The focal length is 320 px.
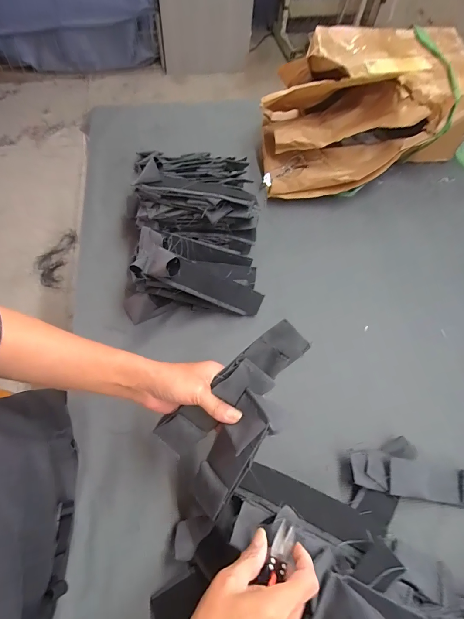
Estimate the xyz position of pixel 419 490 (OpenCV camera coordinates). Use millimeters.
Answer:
(246, 241, 422)

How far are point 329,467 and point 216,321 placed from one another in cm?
28.2

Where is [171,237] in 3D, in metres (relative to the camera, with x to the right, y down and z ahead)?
(-0.102, -0.117, 0.531)

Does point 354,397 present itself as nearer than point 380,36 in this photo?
Yes

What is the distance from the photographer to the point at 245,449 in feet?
1.00

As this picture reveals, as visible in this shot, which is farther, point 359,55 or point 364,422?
point 359,55

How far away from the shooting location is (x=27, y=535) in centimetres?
23.7

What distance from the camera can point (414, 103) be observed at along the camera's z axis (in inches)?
26.65

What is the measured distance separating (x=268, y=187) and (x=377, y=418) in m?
0.50

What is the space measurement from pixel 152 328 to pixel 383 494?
416 millimetres

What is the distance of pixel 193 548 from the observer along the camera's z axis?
0.35 m

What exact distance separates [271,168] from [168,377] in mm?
578

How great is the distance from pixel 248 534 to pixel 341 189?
62.6 centimetres

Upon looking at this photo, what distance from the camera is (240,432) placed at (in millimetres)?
311

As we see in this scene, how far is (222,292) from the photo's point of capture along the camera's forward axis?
0.51 m

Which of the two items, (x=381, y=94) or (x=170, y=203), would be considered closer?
(x=170, y=203)

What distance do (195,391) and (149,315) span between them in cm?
26.3

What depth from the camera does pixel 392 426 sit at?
0.50 meters

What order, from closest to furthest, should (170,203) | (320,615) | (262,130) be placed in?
(320,615)
(170,203)
(262,130)

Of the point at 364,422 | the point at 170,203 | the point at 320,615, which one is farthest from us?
the point at 170,203

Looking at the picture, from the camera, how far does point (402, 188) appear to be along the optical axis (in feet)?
2.47

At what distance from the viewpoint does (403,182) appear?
0.77m

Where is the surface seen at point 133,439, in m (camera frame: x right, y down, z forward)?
(-0.144, 0.189, 0.442)
